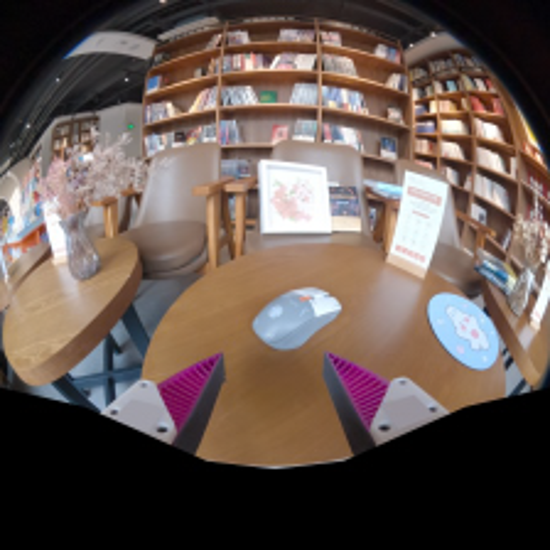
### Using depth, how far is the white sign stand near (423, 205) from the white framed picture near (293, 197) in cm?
53.2 centimeters

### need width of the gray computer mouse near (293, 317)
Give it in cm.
6.5 centimeters

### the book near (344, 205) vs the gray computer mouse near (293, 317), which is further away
The book

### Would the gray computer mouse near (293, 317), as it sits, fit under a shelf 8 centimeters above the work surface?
Yes

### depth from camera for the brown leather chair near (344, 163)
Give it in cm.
89.4 centimeters

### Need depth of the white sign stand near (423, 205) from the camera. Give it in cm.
35.1 centimeters

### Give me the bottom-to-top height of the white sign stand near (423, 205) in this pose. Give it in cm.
20.3 centimeters

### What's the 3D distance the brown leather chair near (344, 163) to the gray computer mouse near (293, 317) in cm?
92.4 centimeters

